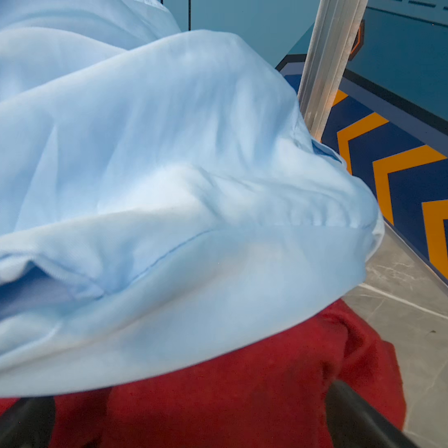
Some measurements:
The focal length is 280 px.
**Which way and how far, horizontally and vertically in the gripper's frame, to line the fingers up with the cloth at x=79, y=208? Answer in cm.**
left by 4.0, then up by 4.9

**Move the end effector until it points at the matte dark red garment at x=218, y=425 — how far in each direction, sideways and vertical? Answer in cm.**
right by 1.2, then down by 1.5

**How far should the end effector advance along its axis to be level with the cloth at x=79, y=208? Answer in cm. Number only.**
3.8

